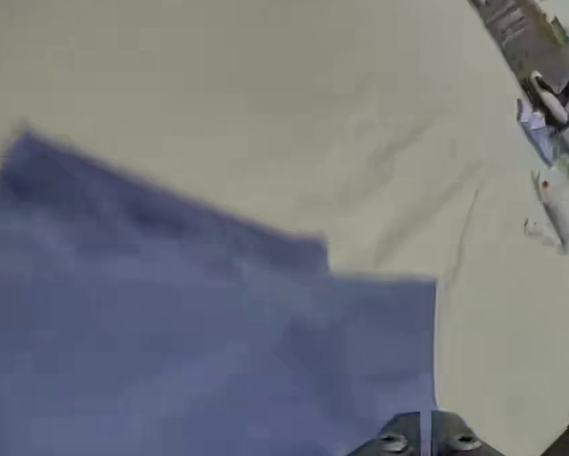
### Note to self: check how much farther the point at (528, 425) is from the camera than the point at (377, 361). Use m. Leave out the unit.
0.055

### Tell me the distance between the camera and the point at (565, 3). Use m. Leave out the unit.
3.596

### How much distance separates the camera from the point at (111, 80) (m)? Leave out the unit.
0.188

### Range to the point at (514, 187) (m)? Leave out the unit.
0.446

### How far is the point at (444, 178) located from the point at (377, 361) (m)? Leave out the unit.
0.217

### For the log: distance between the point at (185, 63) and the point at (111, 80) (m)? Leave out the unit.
0.050

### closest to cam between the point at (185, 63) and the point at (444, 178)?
point at (185, 63)

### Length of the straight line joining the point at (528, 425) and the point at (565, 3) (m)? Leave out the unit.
5.756

